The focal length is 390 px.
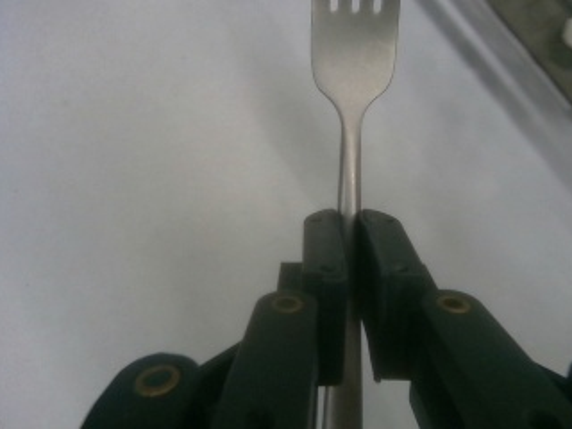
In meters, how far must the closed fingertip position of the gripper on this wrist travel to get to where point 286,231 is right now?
0.050

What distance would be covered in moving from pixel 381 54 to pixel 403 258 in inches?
1.88

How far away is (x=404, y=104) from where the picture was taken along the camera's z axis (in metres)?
0.161

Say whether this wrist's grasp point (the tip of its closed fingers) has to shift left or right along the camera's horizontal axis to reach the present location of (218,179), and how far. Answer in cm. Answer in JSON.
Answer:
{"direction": "left", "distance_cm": 4.5}

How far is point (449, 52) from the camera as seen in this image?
16.2cm

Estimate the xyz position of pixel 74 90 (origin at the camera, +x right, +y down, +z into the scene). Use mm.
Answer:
(-94, -56, 180)

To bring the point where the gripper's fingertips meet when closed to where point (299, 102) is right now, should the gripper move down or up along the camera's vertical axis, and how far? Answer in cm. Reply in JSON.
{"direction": "up", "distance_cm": 5.4}

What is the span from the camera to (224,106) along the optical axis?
17.0 cm

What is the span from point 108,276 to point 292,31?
0.131 m

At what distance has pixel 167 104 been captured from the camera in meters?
0.174

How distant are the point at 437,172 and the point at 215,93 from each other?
0.100m

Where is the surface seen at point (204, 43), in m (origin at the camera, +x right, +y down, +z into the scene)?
(-0.036, -0.076, 0.176)

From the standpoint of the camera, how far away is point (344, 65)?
9.0 centimetres

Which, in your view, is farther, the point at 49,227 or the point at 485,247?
the point at 49,227

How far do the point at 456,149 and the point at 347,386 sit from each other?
0.365 ft

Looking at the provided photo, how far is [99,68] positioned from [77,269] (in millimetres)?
89

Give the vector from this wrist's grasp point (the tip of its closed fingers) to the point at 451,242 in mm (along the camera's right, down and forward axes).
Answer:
(49, 5, 39)

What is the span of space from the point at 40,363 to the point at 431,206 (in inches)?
6.70

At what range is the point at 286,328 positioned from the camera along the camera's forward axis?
0.063 meters

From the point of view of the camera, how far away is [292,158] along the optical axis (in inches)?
6.43

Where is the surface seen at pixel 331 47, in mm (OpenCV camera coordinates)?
(11, -39, 90)

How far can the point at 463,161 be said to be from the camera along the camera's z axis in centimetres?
15.4

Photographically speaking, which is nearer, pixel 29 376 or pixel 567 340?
pixel 567 340

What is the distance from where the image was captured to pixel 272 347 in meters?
0.058
